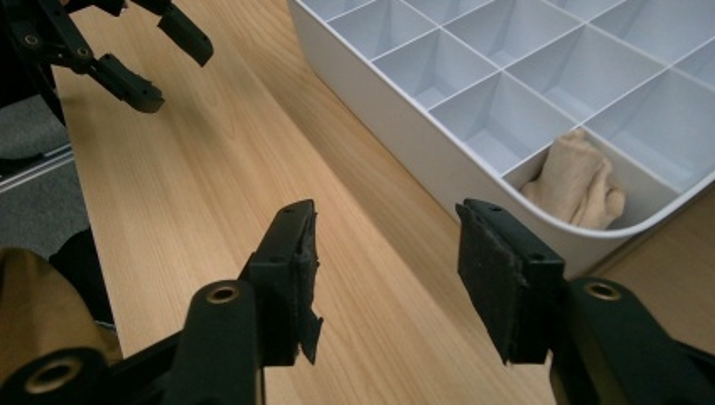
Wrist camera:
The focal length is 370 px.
Tell me how far into the scene point (204, 237) sits, measured from the camera. Answer in inches. No need to be exact. Answer in a sentence. In this image, the depth of point (204, 237) is roughly 10 in.
distance from camera to point (589, 329) in inches? No need to be exact. Answer in a sentence. Relative to the camera, point (589, 329) sits at a depth of 2 in.
How far away does point (631, 172) sit from the point where this was shot in inches? No need to be exact. Answer in a sentence. The camera sees point (631, 172) at a depth of 8 in.
Camera distance of point (493, 287) in inches? No need to be exact. Answer in a sentence. The camera sees point (493, 287) at a depth of 3 in.
